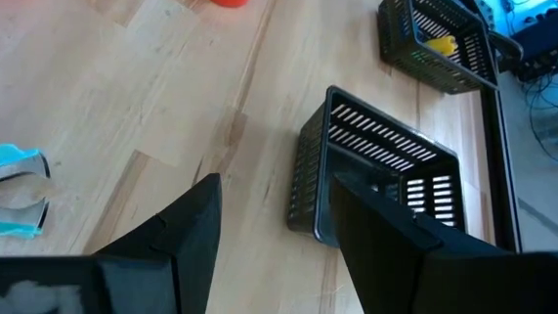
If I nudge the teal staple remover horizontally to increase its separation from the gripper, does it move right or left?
left
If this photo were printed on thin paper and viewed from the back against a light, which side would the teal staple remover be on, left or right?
right
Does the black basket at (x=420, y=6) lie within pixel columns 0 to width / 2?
no
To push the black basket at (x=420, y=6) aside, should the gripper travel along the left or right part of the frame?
right
